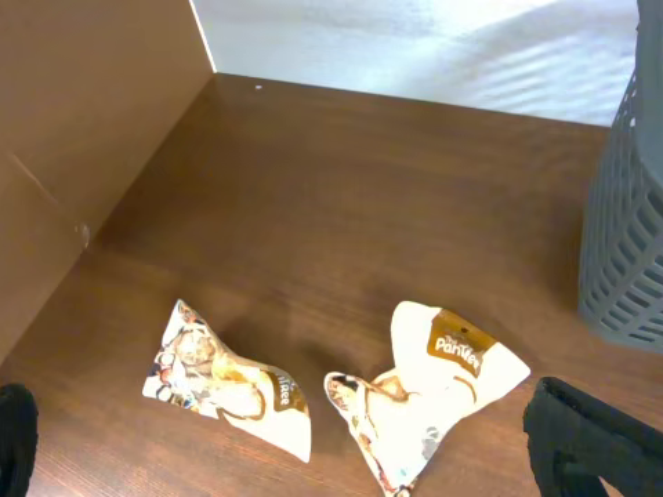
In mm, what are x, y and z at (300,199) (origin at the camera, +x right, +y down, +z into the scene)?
(-48, -74, 673)

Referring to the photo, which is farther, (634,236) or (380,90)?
(380,90)

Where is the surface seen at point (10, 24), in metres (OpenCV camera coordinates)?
(-0.365, -0.256, 0.483)

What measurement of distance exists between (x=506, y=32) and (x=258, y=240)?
0.444m

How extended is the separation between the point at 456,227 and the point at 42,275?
1.901 ft

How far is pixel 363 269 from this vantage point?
0.597m

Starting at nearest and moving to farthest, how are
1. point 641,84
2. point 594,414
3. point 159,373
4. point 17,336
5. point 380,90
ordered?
1. point 594,414
2. point 641,84
3. point 159,373
4. point 17,336
5. point 380,90

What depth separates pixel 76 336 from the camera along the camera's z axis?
1.918ft

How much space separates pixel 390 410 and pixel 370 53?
21.40 inches

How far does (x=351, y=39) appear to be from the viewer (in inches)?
27.99

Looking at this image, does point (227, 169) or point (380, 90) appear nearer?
point (227, 169)

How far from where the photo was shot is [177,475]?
480mm

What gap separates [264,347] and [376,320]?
0.142 m

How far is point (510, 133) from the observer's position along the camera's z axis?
2.295 ft

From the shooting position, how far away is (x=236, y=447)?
490 mm

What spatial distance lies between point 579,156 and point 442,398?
0.421 meters

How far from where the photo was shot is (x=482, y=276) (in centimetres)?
57.5

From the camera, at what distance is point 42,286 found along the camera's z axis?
60.7cm

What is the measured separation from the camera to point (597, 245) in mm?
474

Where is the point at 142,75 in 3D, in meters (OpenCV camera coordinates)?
(-0.300, -0.276, 0.693)

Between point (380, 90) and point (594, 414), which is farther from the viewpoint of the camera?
point (380, 90)

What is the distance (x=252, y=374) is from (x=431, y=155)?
0.424 metres

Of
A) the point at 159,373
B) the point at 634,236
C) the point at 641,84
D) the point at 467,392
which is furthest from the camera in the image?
the point at 159,373
